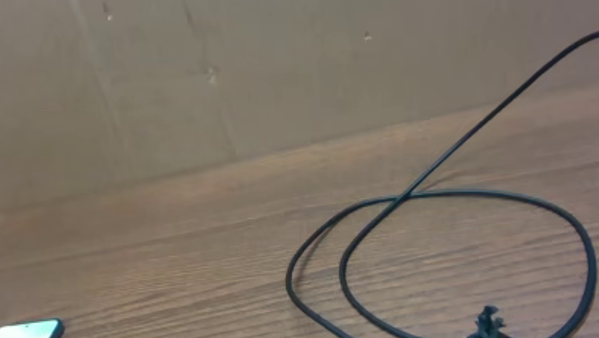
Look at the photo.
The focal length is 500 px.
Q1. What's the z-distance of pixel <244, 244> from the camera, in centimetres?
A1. about 47 cm

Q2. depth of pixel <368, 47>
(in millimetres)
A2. about 591 mm

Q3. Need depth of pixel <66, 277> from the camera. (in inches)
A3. about 20 in

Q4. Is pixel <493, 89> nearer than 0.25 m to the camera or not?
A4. no

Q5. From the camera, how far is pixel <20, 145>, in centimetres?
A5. about 67 cm

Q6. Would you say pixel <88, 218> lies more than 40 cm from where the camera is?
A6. yes

